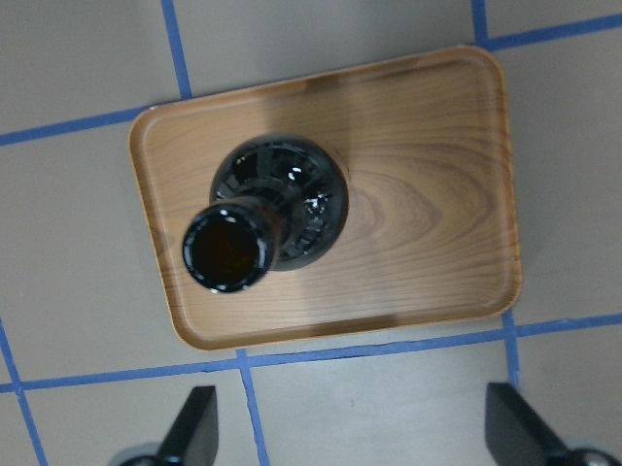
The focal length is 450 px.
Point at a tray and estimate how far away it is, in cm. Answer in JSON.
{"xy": [424, 251], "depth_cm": 38.4}
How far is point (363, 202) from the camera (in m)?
0.380
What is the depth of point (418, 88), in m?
0.357
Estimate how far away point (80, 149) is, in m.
0.397
